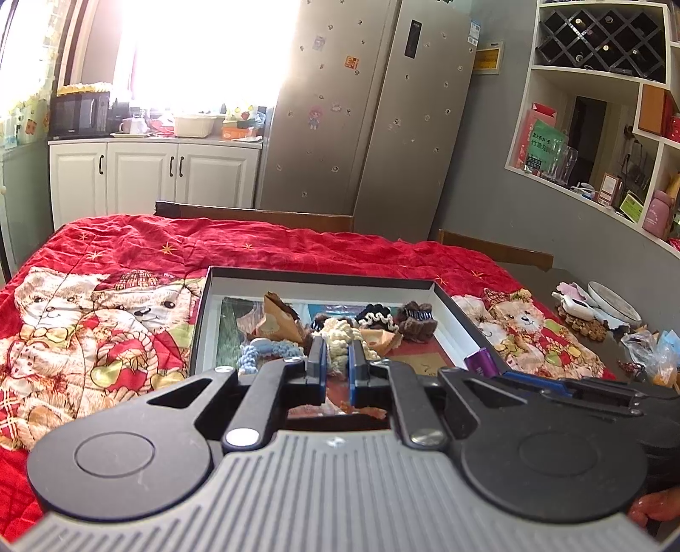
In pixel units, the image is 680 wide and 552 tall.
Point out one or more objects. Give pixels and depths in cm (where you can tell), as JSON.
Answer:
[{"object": "box", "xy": [322, 280], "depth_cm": 40.9}, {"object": "cream knitted scrunchie", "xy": [340, 335], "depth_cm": 16.1}, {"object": "blue scrunchie", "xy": [259, 350], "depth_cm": 28.8}, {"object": "black-and-white scrunchie", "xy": [376, 316], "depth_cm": 33.4}, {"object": "dish", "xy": [612, 297]}]

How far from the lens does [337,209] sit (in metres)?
1.48

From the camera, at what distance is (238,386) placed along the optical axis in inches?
3.47

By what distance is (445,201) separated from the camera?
163.9cm

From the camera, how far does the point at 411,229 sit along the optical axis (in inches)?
64.15

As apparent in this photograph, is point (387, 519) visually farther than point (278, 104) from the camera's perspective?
No

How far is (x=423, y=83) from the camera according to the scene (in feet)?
4.19

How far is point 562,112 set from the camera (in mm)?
1119

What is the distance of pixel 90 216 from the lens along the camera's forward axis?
1.44m

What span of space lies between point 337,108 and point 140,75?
1485 mm

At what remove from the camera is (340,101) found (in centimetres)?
124.3

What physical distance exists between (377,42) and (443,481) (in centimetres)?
152.7

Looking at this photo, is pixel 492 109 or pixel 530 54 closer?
pixel 530 54

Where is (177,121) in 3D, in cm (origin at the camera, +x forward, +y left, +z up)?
(146.5, 89.1, 83.1)

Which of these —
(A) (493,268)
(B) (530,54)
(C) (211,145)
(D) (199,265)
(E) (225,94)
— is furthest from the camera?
(E) (225,94)

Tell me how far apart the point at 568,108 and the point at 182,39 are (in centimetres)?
235.0

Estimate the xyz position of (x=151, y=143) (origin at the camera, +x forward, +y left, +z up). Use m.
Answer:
(1.392, 1.000, 0.681)

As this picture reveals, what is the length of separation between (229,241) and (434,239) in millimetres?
1413
